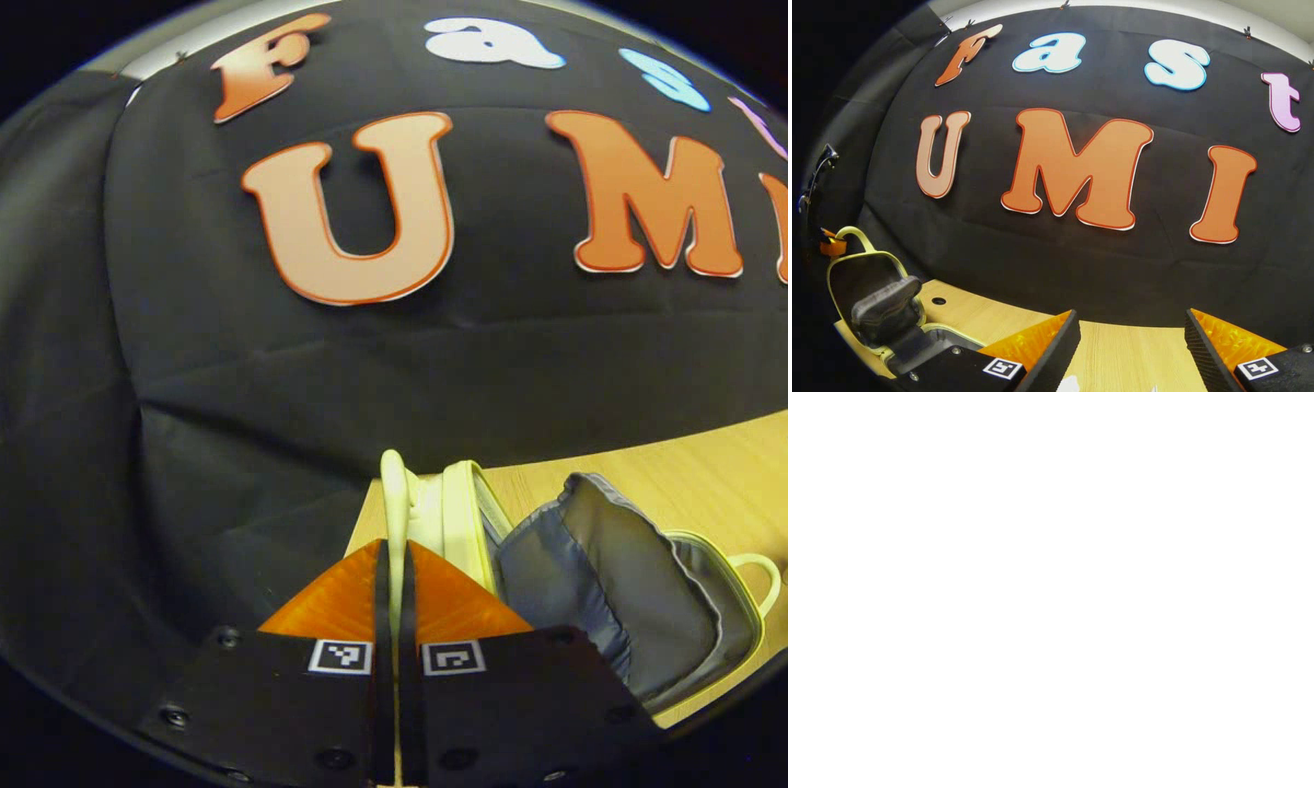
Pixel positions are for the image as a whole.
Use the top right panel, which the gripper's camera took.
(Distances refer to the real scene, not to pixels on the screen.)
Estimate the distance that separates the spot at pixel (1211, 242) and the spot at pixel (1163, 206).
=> ~7.1 inches
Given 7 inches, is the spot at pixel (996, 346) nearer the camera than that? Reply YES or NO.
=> YES
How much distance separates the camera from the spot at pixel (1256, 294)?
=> ~16.5 inches
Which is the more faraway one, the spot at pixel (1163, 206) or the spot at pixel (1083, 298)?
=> the spot at pixel (1083, 298)
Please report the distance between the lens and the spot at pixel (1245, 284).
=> ~17.1 inches
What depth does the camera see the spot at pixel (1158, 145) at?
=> ~19.6 inches
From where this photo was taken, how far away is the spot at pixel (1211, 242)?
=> ~18.3 inches
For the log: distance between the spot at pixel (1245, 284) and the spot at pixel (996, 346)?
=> ~28.2 inches
